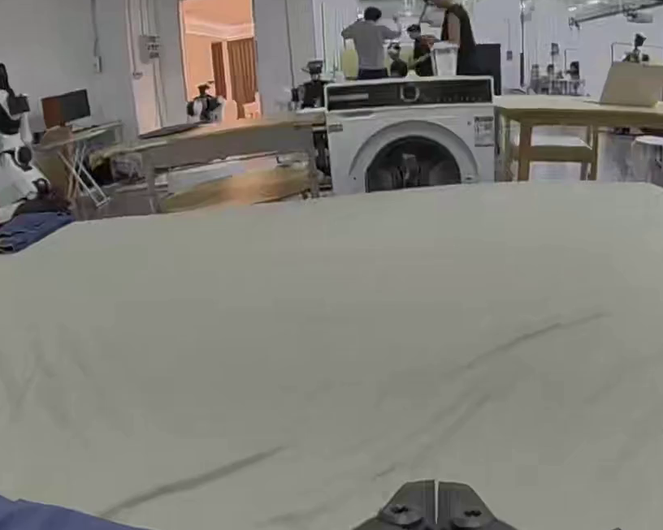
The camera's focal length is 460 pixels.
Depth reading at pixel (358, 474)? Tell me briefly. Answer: Depth: 338 mm.
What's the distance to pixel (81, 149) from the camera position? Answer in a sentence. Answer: I'd estimate 4699 mm.
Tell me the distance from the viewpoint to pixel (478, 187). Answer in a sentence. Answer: It's about 1123 mm away.
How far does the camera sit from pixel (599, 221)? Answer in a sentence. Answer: Its depth is about 796 mm.
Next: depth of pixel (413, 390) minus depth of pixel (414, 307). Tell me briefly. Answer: Looks like -150 mm.
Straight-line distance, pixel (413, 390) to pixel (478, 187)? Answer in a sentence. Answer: I'd say 823 mm.
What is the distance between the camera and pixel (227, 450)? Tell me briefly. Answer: Looks like 382 mm.
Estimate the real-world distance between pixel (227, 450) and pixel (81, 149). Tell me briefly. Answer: ~5313 mm
